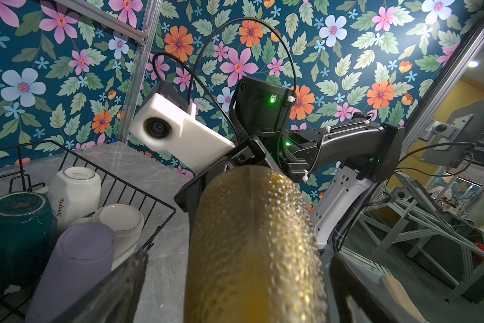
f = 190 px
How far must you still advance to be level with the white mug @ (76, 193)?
Approximately 20.8 cm.
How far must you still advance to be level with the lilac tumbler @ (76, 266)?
Approximately 7.9 cm.
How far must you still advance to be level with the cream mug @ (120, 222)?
Approximately 19.2 cm.
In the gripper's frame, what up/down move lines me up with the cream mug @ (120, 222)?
16.0 cm down.
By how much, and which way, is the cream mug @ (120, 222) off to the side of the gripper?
20.6 cm to the left.
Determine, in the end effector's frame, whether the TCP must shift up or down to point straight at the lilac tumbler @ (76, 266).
Down.
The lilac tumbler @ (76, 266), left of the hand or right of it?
Left.
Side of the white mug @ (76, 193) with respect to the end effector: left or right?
Left.
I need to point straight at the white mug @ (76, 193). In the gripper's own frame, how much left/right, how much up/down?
27.8 cm to the left and 11.2 cm down.
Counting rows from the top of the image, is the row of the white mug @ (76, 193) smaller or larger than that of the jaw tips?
Smaller.
